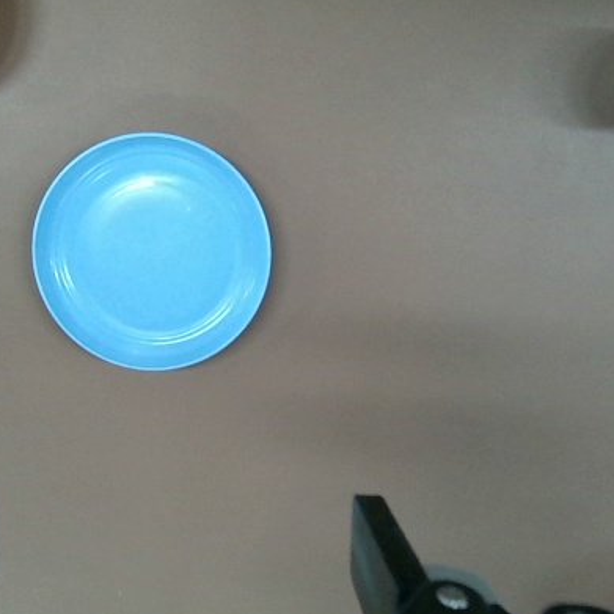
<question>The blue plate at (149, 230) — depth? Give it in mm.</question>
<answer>Approx. 521 millimeters.</answer>
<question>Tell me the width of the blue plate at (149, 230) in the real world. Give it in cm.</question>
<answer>Approx. 20.0 centimeters.</answer>
